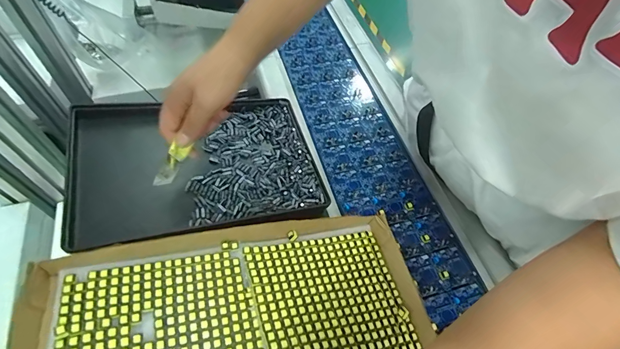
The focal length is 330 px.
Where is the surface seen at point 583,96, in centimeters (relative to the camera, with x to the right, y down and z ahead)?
(14.4, -4.1, 17.6)

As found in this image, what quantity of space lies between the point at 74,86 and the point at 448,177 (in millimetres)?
1030

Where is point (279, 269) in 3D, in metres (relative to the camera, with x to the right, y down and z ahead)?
(-0.033, 0.102, 0.356)

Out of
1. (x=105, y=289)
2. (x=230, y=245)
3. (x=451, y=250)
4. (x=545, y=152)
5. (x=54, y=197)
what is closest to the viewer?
(x=545, y=152)

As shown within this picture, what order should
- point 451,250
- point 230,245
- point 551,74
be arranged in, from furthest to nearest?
point 451,250 > point 230,245 > point 551,74

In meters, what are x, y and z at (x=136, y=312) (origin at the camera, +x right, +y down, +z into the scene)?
(-0.159, 0.126, 0.305)

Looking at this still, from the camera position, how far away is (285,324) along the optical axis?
1.035 feet

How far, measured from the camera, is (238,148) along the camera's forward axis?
0.459m

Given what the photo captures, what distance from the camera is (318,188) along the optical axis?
17.13 inches

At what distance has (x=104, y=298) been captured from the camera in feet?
1.002

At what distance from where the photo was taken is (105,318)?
296mm

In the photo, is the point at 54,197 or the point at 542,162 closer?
the point at 542,162

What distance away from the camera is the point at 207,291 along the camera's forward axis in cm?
33.1

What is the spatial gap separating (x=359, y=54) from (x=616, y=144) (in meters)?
0.513

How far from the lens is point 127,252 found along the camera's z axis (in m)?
0.328

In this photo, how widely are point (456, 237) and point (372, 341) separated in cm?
19.4

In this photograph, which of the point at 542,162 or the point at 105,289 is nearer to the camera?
the point at 542,162

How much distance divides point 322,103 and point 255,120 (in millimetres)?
134

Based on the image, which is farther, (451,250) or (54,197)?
(54,197)

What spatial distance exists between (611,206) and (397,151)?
307mm

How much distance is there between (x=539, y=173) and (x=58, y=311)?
404 mm

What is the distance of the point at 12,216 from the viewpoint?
21.33 inches

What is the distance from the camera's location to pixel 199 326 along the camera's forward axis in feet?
1.018
